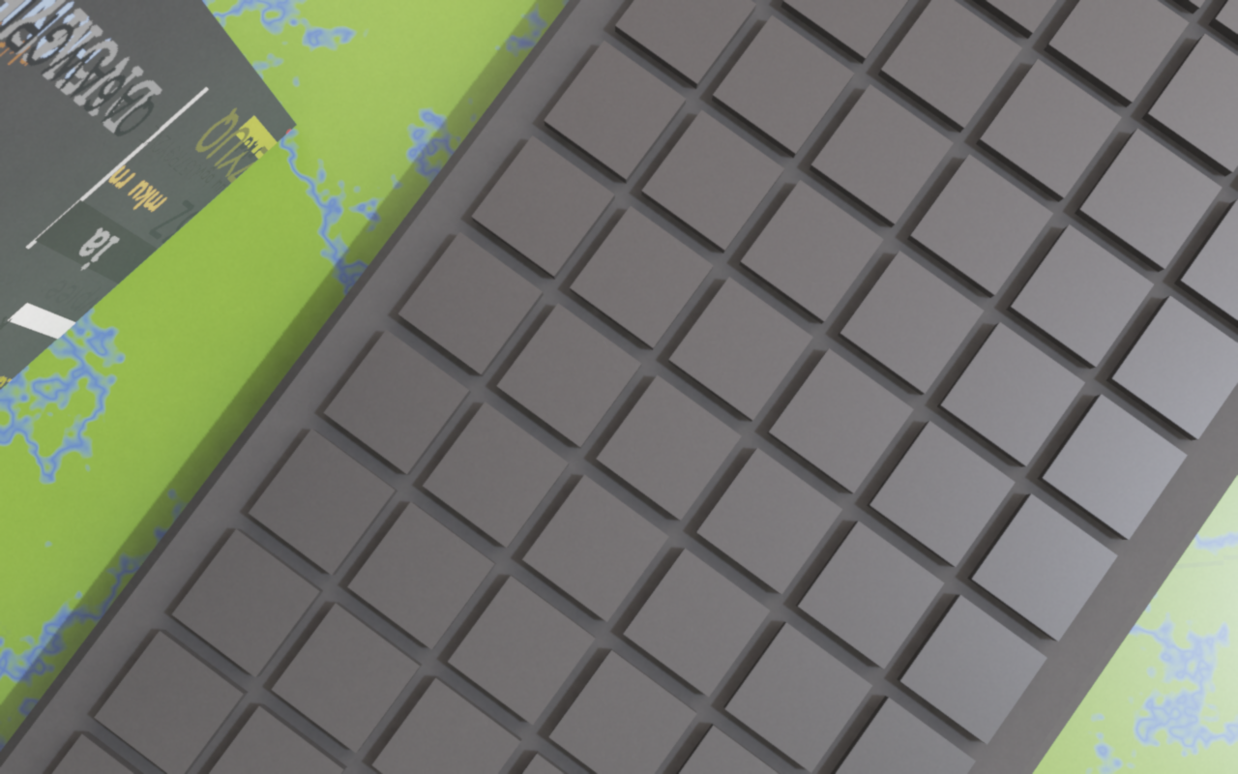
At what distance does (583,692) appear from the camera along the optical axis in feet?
0.747

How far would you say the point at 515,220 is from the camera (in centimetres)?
23.5

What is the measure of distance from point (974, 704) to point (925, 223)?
0.243ft

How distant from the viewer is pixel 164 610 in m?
0.232

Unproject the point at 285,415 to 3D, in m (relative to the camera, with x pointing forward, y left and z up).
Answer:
(0.235, 0.052, -0.004)

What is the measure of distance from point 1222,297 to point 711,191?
0.081 metres

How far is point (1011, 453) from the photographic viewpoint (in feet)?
0.760

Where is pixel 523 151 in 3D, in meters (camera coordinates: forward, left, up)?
(0.236, 0.015, 0.037)

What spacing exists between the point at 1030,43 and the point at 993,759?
4.43 inches

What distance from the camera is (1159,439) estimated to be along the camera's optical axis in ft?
0.761

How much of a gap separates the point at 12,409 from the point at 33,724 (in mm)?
52

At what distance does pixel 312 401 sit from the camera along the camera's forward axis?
23.5cm

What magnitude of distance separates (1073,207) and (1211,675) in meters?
0.079

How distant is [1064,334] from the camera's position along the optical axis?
0.766ft

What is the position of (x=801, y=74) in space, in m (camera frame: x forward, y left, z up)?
(0.237, -0.029, 0.049)

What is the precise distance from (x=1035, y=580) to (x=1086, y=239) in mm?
53

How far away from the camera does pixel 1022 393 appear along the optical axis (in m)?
0.232

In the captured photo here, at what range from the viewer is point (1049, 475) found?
0.759ft
